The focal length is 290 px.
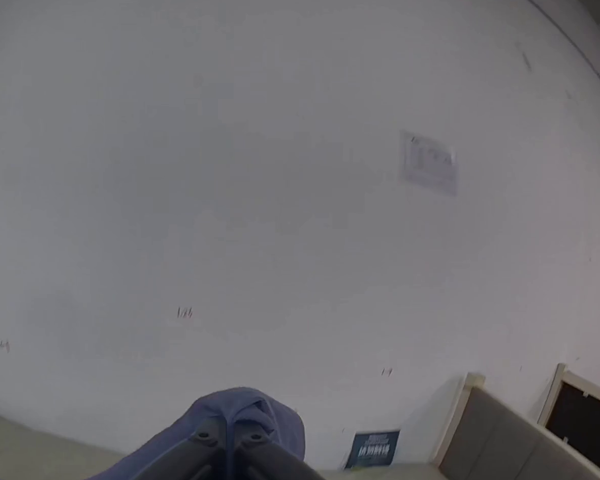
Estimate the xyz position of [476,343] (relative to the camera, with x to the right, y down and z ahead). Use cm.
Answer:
(65.5, 32.8, 89.1)

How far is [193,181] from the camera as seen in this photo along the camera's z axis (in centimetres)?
70.4

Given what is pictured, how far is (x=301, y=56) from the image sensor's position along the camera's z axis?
781 millimetres

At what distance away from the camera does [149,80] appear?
26.97 inches

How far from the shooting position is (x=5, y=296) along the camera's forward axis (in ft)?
1.811

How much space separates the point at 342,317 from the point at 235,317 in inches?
11.52

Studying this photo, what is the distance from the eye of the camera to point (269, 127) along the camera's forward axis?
752 mm

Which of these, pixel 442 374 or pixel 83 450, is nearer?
pixel 83 450

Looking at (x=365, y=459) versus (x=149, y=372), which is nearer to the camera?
(x=149, y=372)

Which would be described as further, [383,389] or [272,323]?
[383,389]

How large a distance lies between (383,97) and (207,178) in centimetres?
58.8

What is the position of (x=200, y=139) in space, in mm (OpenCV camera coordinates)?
(-248, -275, 712)

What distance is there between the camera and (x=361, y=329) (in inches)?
31.07

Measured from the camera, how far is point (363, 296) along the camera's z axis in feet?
2.599

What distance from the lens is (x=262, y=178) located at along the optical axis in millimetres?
743

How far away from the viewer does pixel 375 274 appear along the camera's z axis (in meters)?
0.802

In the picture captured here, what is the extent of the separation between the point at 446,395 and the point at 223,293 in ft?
2.795

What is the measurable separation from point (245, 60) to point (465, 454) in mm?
1362

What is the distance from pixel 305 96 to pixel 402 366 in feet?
2.760

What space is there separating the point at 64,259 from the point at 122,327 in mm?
263

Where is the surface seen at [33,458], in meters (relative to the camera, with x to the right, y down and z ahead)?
(-0.716, 0.586, 0.381)
